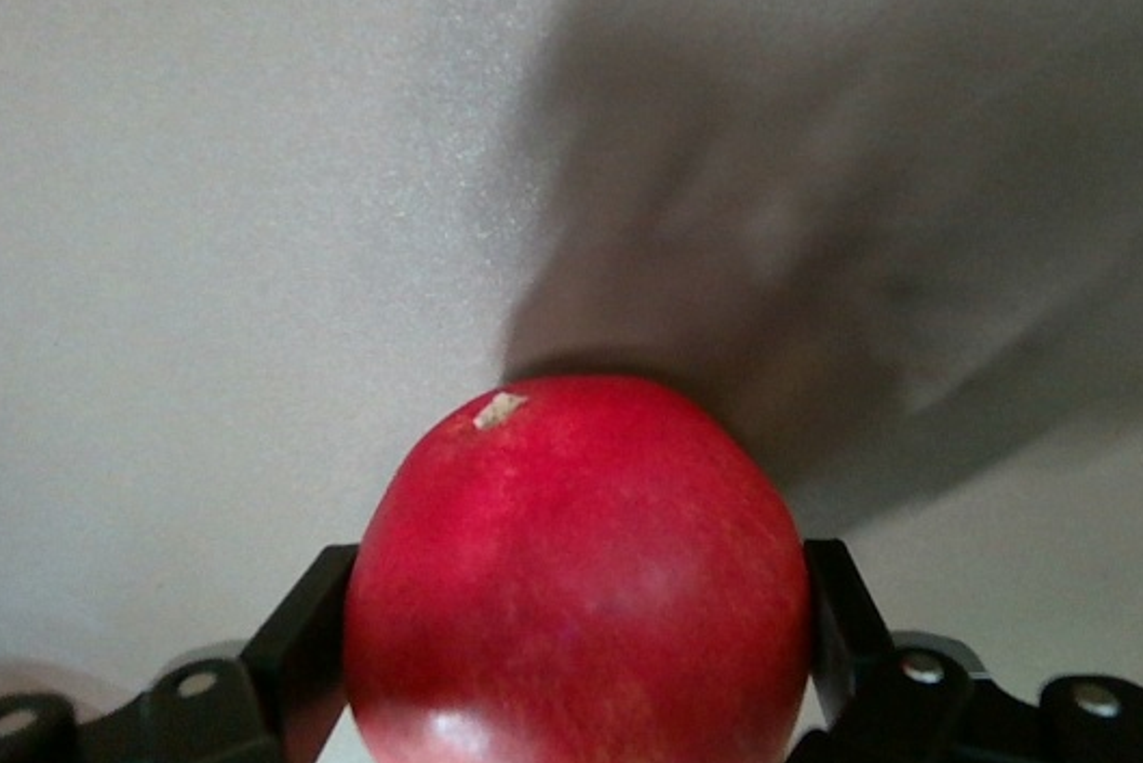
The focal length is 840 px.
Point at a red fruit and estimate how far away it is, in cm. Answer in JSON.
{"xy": [577, 604], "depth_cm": 10.4}
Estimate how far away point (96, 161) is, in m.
0.161
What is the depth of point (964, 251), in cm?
12.3
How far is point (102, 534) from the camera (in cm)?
24.8
